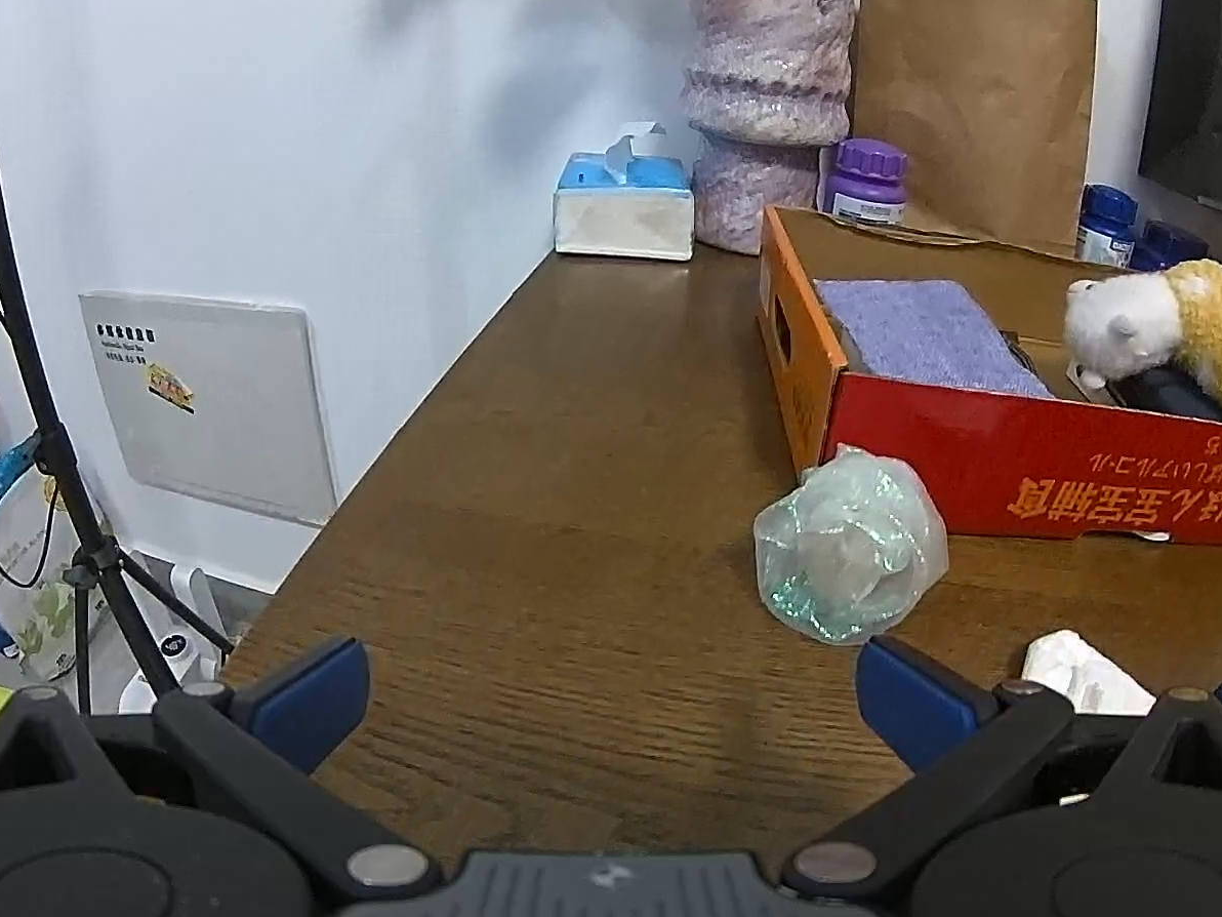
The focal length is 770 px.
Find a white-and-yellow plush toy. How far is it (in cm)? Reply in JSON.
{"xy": [1172, 332], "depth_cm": 32.5}
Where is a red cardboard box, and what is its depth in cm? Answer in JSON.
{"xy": [1093, 477], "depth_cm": 27.8}
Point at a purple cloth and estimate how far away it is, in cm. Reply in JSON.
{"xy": [928, 327], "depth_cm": 37.8}
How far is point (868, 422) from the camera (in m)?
0.272
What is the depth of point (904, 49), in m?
0.519
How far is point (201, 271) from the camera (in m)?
0.848
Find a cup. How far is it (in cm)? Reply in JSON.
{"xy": [848, 547], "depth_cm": 23.1}
